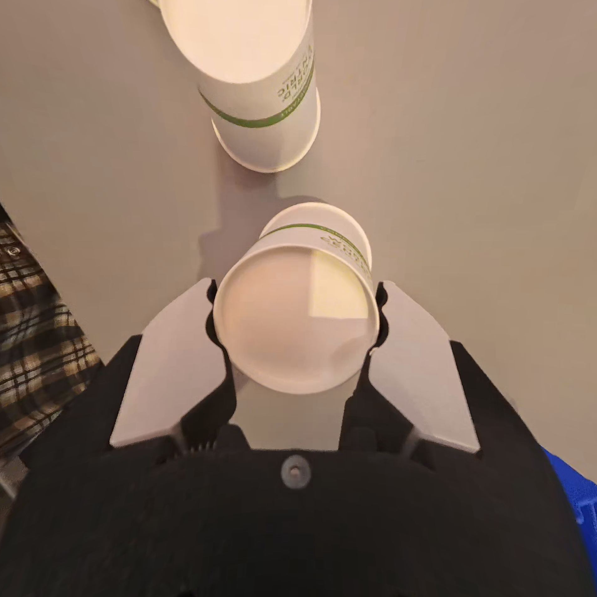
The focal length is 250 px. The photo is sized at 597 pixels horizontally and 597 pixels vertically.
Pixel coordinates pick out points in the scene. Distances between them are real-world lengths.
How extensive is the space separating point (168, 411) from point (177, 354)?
2.0cm

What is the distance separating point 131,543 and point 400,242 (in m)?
0.248

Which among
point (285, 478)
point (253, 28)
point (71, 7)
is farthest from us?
point (71, 7)

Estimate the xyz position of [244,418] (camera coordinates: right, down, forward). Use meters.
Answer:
(-0.061, 0.135, 0.285)

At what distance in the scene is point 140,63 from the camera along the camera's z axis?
19.7cm

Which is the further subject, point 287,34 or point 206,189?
point 206,189

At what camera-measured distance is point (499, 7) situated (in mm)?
190

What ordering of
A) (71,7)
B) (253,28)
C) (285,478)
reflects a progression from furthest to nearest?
(71,7) > (253,28) > (285,478)

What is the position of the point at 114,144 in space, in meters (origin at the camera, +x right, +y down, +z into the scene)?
(-0.154, -0.129, 0.212)

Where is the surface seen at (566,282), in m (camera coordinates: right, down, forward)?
(0.262, -0.015, 0.248)

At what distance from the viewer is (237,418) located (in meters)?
0.285

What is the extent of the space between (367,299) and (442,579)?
6.6cm

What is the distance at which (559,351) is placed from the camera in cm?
26.7

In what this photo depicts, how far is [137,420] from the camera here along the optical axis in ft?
0.201

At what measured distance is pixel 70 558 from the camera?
0.129 feet

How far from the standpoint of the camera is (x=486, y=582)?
0.123ft

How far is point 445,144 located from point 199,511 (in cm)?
27.9

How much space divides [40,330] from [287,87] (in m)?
0.396

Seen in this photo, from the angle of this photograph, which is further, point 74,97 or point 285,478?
point 74,97

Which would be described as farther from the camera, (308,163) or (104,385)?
(308,163)

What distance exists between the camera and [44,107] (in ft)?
0.668

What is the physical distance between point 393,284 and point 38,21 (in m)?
0.321

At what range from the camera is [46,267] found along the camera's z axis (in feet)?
0.780
